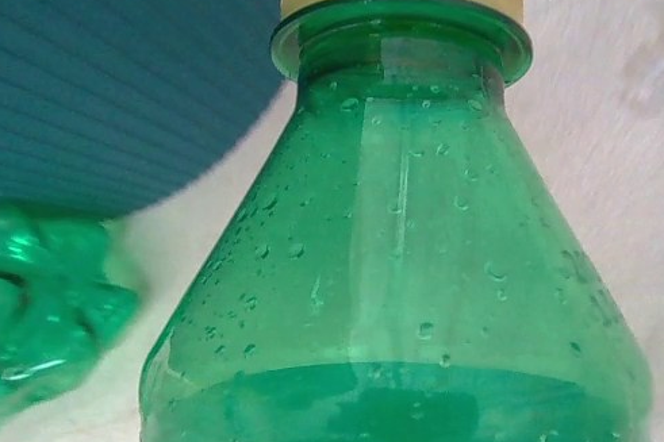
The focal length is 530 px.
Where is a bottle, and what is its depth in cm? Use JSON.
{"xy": [396, 385], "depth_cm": 5.0}
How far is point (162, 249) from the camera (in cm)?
18.8
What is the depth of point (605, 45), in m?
0.153
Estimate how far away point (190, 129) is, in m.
0.163
